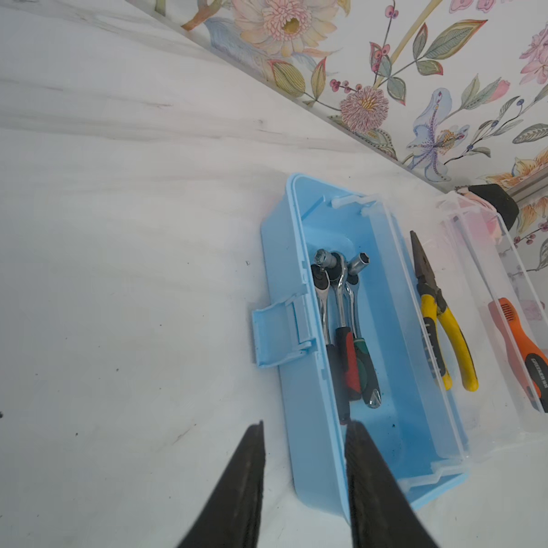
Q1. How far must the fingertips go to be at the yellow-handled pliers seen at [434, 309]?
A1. 24.4 centimeters

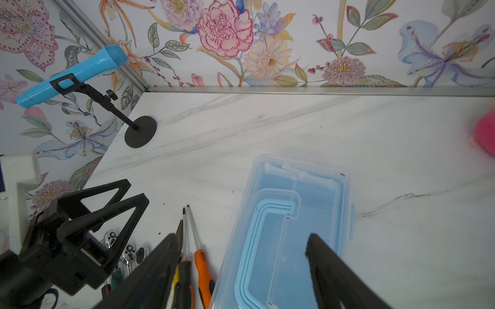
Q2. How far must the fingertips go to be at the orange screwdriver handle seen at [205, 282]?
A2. 28.5 centimeters

